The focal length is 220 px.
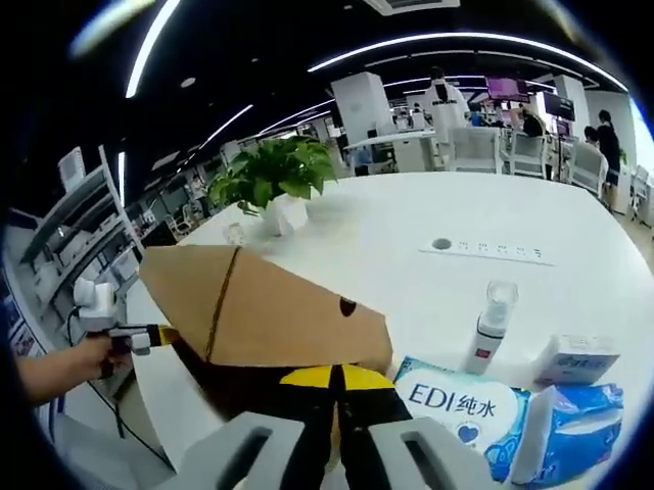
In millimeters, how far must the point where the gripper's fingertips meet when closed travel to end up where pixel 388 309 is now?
195

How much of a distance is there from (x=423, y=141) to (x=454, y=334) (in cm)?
316.2

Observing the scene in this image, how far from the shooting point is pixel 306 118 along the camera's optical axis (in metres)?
5.275

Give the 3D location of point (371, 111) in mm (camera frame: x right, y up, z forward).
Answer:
(840, 3682, 4243)

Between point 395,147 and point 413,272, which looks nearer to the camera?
point 413,272

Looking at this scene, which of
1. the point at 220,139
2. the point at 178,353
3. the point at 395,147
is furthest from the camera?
the point at 220,139

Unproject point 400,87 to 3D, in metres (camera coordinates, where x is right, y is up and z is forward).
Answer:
(1.832, 5.111, 4.496)

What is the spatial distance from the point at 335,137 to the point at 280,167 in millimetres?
5761

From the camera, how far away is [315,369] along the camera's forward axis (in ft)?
0.331

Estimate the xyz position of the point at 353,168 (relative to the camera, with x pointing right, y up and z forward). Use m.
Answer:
(0.318, 1.842, 3.913)

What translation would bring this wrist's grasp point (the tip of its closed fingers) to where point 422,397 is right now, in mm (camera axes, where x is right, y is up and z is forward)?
(58, -53, 12)

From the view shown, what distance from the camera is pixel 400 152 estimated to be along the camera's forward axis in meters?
2.698

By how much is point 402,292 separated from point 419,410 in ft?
0.705

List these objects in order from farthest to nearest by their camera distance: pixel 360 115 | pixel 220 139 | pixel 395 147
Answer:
1. pixel 220 139
2. pixel 360 115
3. pixel 395 147

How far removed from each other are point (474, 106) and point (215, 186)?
642.9 cm

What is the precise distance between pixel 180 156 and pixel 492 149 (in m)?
6.737

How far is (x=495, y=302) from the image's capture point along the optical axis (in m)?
0.130

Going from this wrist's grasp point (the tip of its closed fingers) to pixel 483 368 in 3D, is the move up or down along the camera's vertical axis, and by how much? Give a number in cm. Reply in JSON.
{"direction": "down", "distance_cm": 5.5}

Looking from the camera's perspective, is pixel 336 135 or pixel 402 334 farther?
pixel 336 135

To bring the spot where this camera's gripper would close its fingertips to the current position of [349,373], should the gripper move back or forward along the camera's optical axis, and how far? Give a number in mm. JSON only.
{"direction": "back", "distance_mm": 29}

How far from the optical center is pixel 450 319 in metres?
0.260

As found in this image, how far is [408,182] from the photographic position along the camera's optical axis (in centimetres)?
78.2

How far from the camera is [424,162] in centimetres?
265.5

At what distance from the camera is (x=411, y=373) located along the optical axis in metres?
0.164

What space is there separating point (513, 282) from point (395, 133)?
543.2 centimetres

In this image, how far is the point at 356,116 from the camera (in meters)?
4.446

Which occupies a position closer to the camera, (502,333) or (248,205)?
(502,333)
